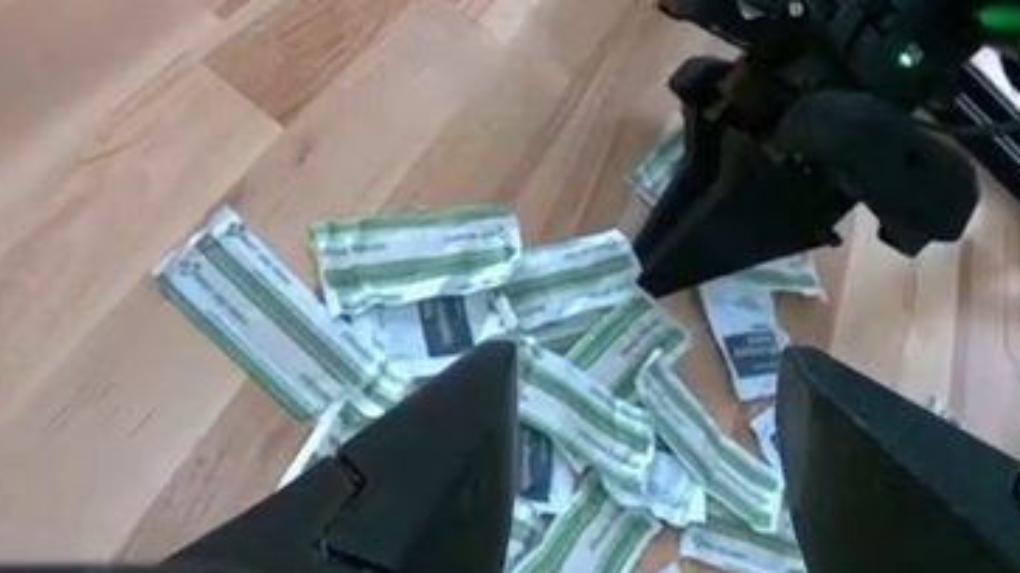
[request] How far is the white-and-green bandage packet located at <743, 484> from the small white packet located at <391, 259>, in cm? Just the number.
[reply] 17.4
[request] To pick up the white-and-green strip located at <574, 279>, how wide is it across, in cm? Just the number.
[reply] 3.2
